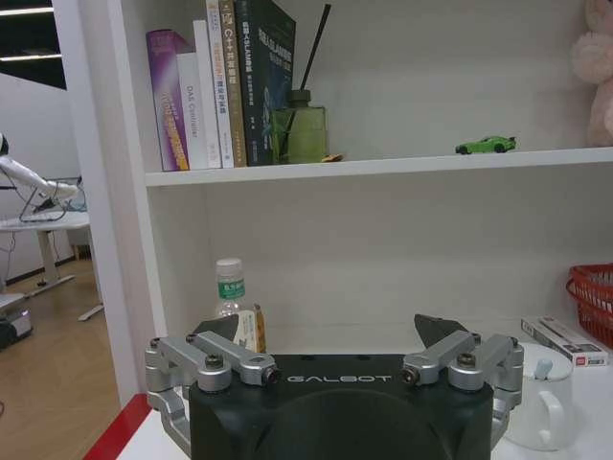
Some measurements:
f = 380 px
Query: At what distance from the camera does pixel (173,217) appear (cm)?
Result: 62.0 cm
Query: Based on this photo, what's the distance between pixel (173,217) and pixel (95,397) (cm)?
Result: 174.3 cm
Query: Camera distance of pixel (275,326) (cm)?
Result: 81.9 cm
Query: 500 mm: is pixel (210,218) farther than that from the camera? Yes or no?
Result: Yes
